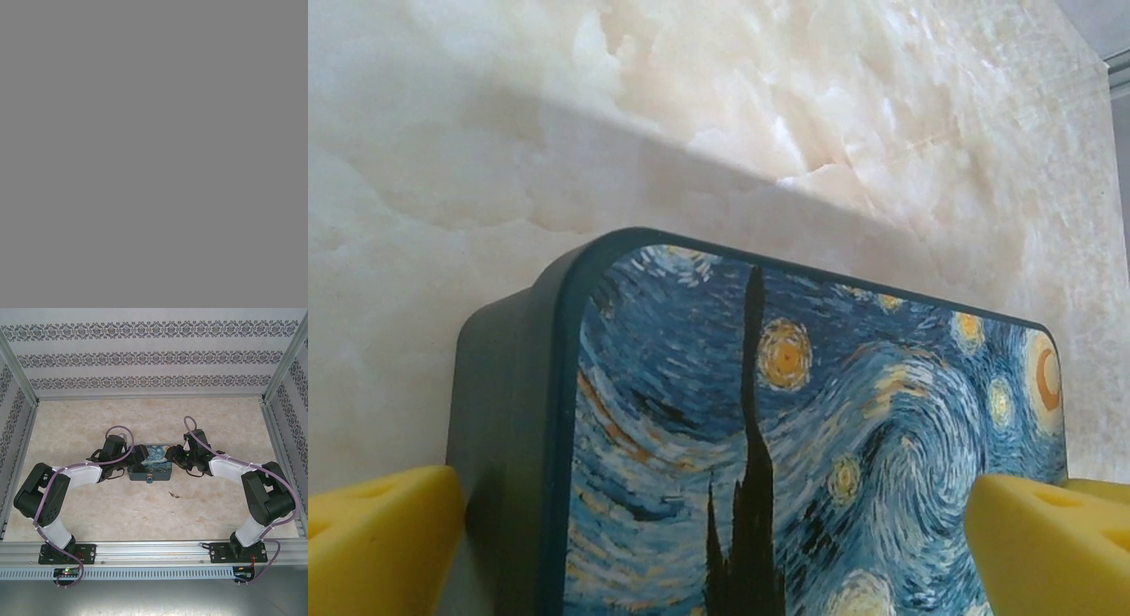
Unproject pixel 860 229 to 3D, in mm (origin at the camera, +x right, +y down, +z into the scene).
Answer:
(70, -39, 235)

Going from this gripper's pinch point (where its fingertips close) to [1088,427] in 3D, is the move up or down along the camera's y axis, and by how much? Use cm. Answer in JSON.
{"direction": "down", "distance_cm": 5.7}

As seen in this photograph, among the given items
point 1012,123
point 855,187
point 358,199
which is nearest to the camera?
point 358,199

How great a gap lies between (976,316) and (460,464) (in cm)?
13.1

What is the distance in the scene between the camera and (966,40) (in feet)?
1.083

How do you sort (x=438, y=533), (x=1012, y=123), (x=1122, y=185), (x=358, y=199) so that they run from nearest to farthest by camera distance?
(x=438, y=533)
(x=358, y=199)
(x=1012, y=123)
(x=1122, y=185)

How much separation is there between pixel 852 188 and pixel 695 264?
0.581 ft

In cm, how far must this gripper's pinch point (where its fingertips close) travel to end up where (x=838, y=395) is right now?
3.0

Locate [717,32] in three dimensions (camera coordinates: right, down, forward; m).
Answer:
(0.002, -0.106, 0.191)

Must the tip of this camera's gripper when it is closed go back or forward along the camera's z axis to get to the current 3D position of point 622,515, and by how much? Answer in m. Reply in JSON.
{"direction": "back", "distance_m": 0.027}

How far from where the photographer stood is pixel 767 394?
0.085m

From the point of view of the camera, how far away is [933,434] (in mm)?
115

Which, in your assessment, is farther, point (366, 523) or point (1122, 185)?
point (1122, 185)

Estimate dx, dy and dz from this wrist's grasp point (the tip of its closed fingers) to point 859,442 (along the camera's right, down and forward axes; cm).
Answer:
(2.8, -0.9, 0.5)

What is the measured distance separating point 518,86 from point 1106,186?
586mm

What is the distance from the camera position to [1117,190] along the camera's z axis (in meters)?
0.533

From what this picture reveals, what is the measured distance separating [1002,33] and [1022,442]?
0.359 meters

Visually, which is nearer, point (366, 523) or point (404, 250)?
point (366, 523)

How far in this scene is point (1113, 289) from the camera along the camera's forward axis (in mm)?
484

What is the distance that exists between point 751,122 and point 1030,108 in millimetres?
317

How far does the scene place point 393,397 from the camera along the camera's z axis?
115 millimetres

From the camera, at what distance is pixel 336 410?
0.109 metres

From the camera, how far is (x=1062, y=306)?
1.285ft

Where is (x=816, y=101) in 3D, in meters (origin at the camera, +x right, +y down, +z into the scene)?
(0.048, -0.094, 0.224)

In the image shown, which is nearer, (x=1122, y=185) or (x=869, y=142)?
(x=869, y=142)

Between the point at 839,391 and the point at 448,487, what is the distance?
0.074 meters

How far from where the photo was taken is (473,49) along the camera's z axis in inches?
5.29
